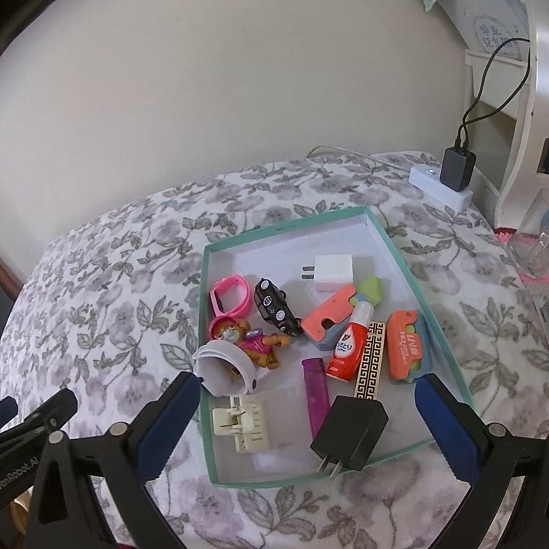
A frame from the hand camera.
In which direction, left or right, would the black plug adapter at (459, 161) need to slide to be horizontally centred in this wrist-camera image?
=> left
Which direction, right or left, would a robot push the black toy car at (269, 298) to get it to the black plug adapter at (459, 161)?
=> right
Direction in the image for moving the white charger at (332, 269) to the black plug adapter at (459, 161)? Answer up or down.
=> up
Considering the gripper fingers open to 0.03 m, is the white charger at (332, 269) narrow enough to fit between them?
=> no
